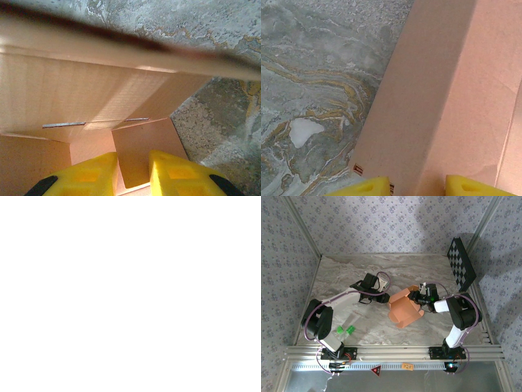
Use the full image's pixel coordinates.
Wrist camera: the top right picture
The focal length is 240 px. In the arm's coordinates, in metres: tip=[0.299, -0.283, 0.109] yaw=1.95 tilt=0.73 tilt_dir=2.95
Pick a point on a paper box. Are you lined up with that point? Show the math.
Paper box: at (459, 73)
Spot straight below the gripper: (415, 189)
Error right in the image ≈ 0.019 m
Error up in the image ≈ 0.046 m
Image right, in the arm's axes = (cos(yaw), sin(yaw)) = (cos(1.95), sin(1.95)) = (-0.370, 0.929)
Image up, in the arm's axes = (-sin(yaw), cos(yaw)) = (-0.929, -0.370)
Move = error right × image right + error up × image up = 0.019 × (-0.370, 0.929) + 0.046 × (-0.929, -0.370) = (-0.050, 0.001) m
Target = tip + move = (0.299, -0.283) + (-0.050, 0.001) = (0.249, -0.282) m
Distance to move = √((-0.050)² + 0.001²) = 0.050 m
Lined up (within 0.02 m)? 0.050 ≥ 0.02, so no
